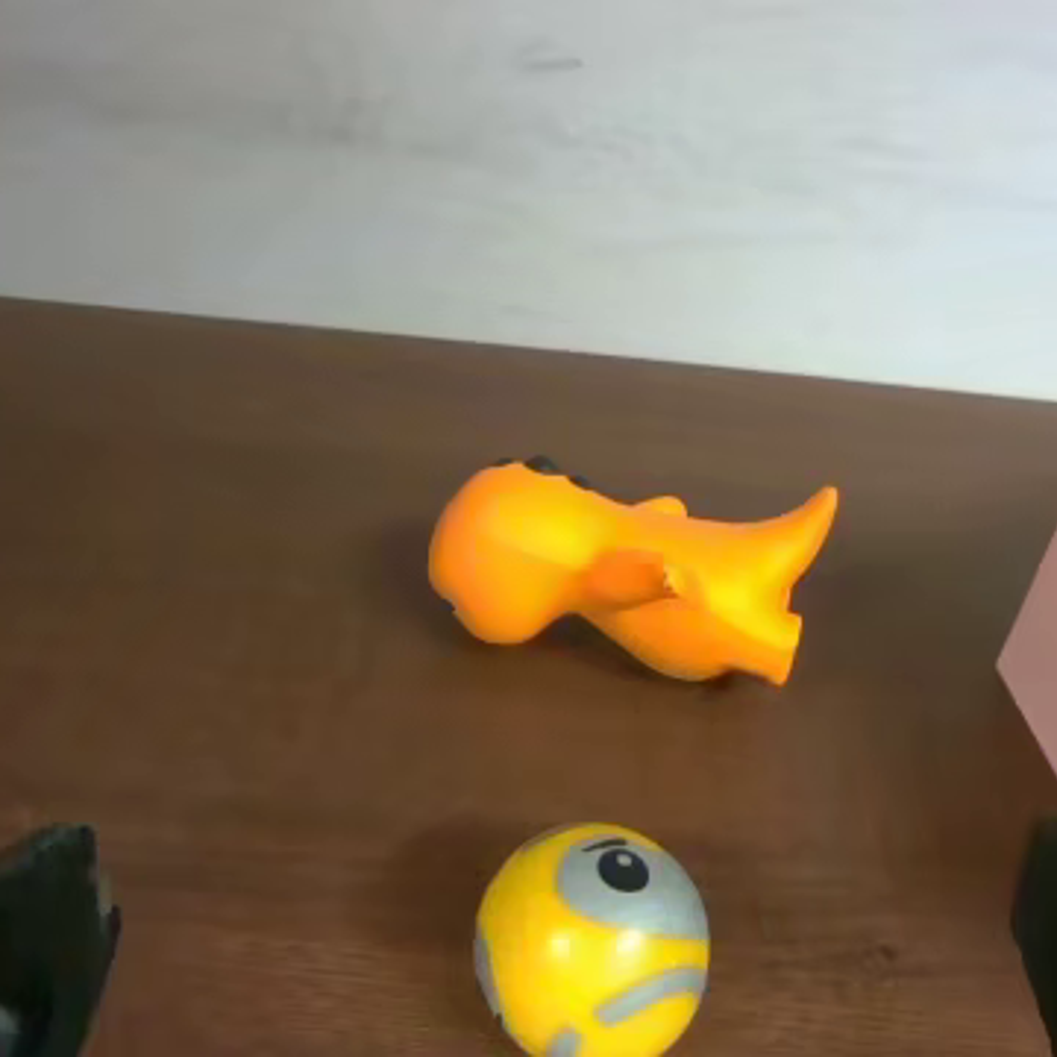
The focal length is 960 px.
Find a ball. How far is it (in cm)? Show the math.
Pixel: (591, 941)
Edge pixels: (477, 939), (709, 939)
Size in pixels = 709 - 477 = 232 px
Physical size ≈ 5.6 cm
Depth = focal length × physical size / size in pixels = 960 × 5.6 / 232 = 23.2 cm
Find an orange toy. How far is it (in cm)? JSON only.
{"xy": [626, 574], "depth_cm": 32.6}
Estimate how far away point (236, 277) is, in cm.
60.5
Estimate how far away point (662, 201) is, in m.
0.57
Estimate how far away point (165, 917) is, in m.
0.26
